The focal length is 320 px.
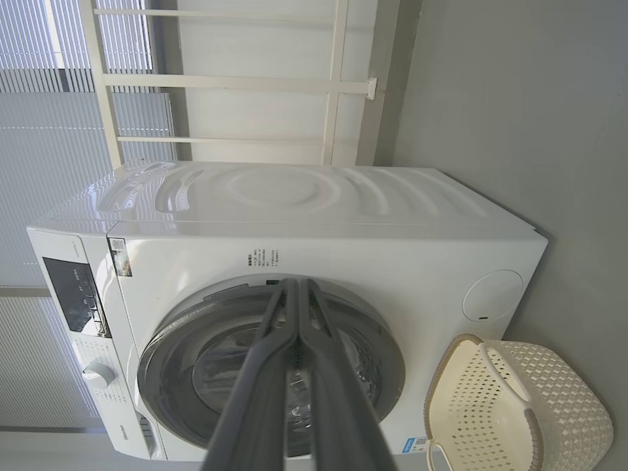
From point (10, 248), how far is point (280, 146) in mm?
1342

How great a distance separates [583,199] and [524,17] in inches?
14.38

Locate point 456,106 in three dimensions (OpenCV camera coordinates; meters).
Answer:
(0.366, -0.330, 0.845)

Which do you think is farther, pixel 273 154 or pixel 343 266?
pixel 273 154

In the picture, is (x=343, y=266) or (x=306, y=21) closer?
(x=343, y=266)

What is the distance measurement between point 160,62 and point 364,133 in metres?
0.791

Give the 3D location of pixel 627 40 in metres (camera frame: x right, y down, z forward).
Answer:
(0.406, -0.253, 0.419)

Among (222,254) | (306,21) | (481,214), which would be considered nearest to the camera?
(222,254)

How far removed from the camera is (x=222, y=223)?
1.552 feet

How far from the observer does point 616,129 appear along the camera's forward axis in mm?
443

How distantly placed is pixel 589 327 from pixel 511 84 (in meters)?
0.462

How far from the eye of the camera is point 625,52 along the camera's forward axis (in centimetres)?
42.2

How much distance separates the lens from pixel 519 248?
0.526 metres

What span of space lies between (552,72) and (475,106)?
22.0 cm

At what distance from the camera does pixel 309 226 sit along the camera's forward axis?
0.487 metres

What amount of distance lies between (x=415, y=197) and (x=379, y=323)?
0.247 metres

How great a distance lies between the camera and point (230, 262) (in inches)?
18.50

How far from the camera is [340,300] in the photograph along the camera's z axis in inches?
19.02

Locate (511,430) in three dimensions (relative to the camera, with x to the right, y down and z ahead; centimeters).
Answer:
(37.3, 37.0, 62.2)

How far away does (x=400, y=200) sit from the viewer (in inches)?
23.21

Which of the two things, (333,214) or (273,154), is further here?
(273,154)

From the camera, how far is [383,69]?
1110 millimetres

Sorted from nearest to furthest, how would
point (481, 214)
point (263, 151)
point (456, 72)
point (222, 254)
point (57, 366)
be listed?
point (222, 254) → point (481, 214) → point (456, 72) → point (263, 151) → point (57, 366)
